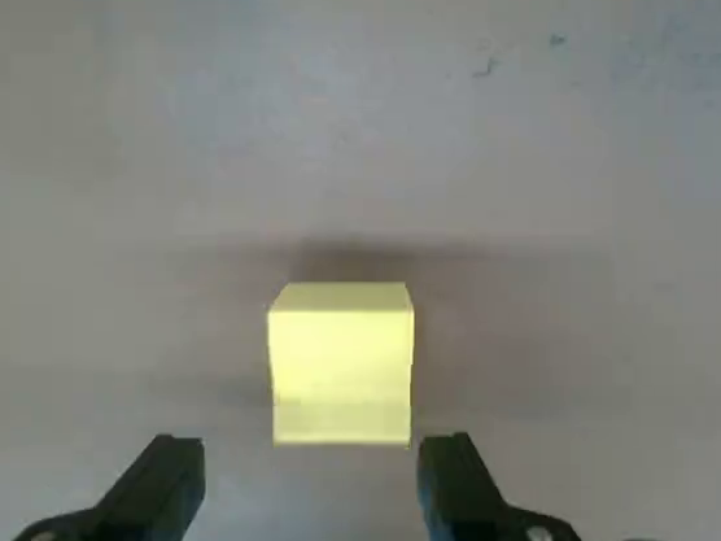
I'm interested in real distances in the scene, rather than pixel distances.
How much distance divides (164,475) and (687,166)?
0.894 feet

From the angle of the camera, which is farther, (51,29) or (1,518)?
(1,518)

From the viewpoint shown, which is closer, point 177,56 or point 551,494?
point 177,56

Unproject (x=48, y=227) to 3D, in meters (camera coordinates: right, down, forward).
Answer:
(-0.164, -0.023, 0.259)

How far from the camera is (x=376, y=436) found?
0.702 ft

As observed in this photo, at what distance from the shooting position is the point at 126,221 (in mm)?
258

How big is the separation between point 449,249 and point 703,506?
0.21m

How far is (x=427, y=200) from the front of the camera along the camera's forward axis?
25.8 centimetres

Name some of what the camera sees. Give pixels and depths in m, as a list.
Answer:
- yellow cube (340, 374): 0.210 m

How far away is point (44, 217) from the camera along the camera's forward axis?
25.8 centimetres

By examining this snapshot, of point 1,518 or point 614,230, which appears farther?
point 1,518

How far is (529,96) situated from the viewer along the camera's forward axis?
0.818 ft

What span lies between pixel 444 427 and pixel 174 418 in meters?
0.15

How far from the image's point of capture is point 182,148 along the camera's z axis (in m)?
0.25

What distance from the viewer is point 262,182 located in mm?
256

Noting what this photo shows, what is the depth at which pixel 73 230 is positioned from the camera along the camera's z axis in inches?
10.20

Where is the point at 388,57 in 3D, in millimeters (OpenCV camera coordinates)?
(13, -103, 246)

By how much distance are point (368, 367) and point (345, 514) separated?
0.13m
